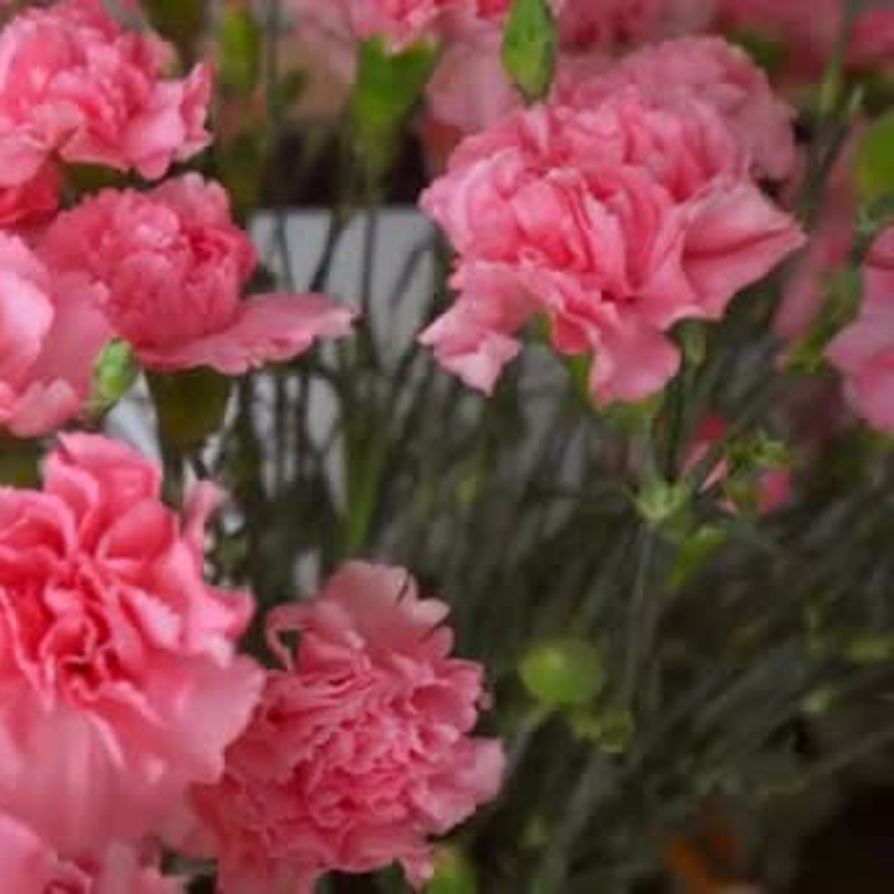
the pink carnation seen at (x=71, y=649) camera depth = 41.4 centimetres.
